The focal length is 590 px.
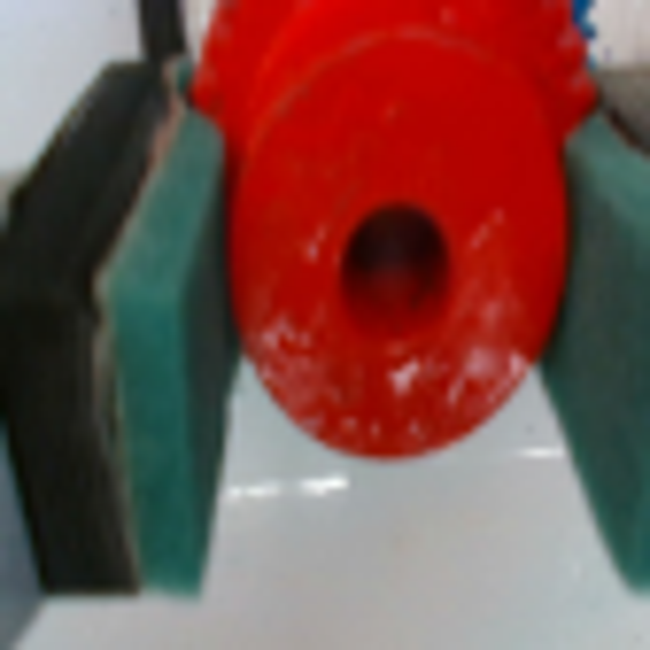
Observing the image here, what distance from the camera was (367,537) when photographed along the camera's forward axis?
30.1cm

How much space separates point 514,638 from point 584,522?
9.6 centimetres

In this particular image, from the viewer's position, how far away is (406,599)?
1.046 feet

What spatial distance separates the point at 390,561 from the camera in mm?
308

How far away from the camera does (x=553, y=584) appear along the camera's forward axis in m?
0.320

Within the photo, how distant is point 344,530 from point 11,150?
25.8 centimetres

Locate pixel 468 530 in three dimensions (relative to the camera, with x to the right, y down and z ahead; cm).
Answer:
(7.5, 11.0, 30.2)

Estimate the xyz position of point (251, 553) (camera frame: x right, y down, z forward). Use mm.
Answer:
(-42, 124, 305)

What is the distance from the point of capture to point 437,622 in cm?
32.7

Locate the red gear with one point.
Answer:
(390, 243)

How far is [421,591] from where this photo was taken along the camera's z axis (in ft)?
1.040

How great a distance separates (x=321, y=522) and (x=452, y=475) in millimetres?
72

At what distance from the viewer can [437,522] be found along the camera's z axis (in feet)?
0.981

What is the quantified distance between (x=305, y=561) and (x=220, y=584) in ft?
0.172

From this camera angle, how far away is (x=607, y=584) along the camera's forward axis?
32.0 centimetres
